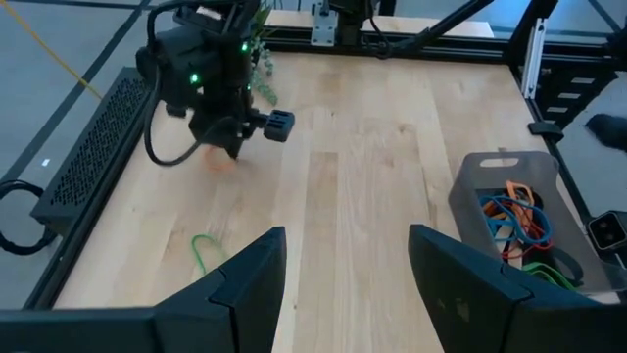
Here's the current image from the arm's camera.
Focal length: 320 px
Question: Please verify whether the lens is less than 0.4 m from the point at [300, 65]. (yes/no)
Answer: no

Question: the point at [509, 223] vs the point at [458, 32], which is further away
Answer: the point at [458, 32]

Question: Determine the additional camera distance of the point at [71, 59] over the point at [197, 185].
Answer: 1.502 m

Question: how far is it the point at [71, 59] to the point at [509, 223]
Answer: 2.540 m

